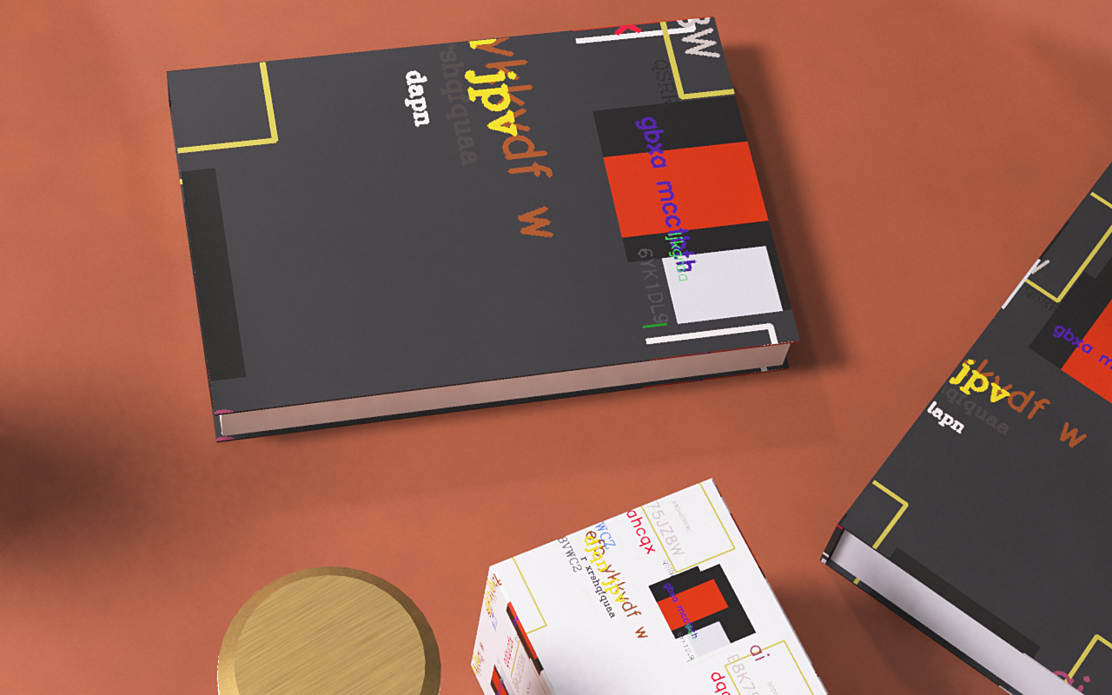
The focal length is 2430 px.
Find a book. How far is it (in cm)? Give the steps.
Pixel: (473, 226)
Opposite edges: (190, 257), (758, 184)
Apparent size = sqrt((758 - 190)**2 + (257 - 184)**2) = 573 px
Real size ~ 18.3 cm
Distance = focal length * real size / apparent size = 2430 * 18.3 / 573 = 77.6 cm
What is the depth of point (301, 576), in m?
0.585
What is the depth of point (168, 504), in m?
0.734
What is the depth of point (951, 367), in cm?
78.3
